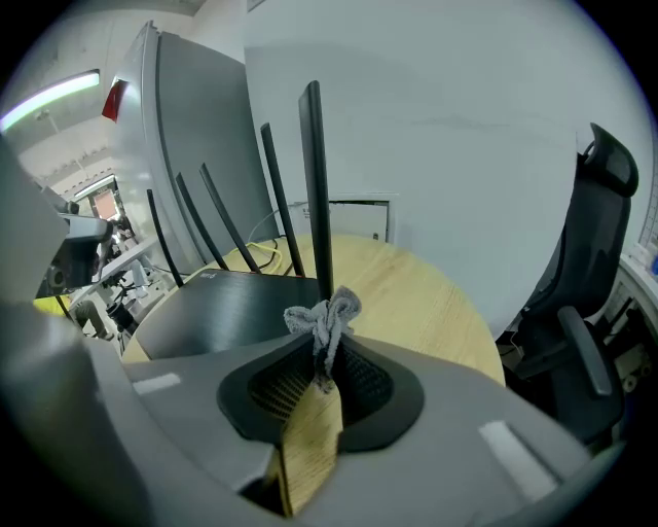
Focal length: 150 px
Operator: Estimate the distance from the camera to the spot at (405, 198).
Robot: roughly 32.9 cm
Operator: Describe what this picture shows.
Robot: A wide-angle view from a gripper shows a bunched grey cloth at its tip, in front of a light wooden table holding a black device with upright antennas, with an office chair off to the right.
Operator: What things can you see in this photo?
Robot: A black router with antennas, a grey cloth, a round wooden table, a black office chair, a tall grey cabinet-like object and part of a gripper.
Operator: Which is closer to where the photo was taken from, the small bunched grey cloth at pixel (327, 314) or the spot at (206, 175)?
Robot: the small bunched grey cloth at pixel (327, 314)
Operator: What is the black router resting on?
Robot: The black router is on the light wooden table.
